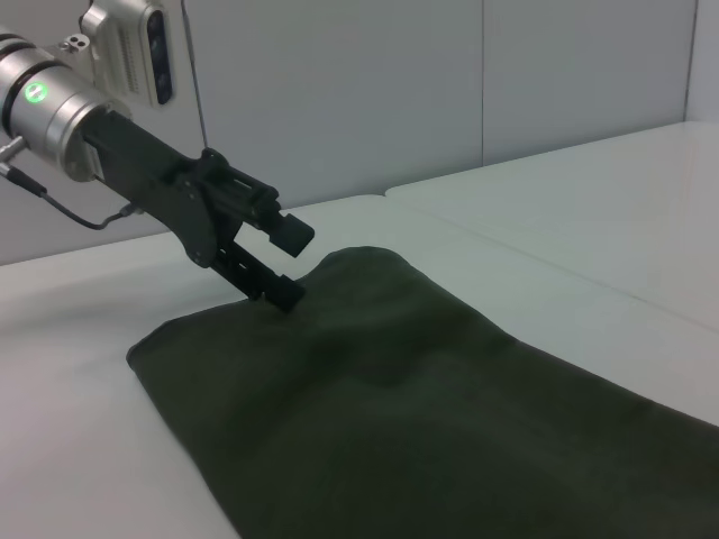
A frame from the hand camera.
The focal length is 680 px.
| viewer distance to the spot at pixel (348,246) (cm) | 69.0 |
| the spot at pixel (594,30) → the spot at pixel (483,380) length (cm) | 73.7 |
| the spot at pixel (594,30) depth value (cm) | 98.2 |
